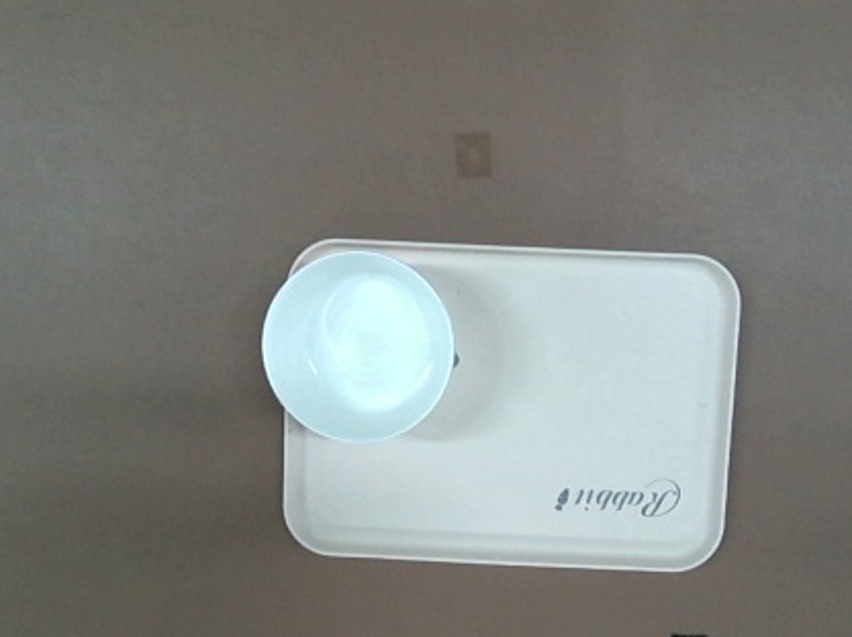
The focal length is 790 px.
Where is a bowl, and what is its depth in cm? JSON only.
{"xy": [358, 346], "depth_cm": 53.1}
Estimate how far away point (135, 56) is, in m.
0.529
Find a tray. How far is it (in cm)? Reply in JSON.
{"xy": [605, 386], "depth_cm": 54.6}
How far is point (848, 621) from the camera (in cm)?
56.2
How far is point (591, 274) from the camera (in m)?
0.539
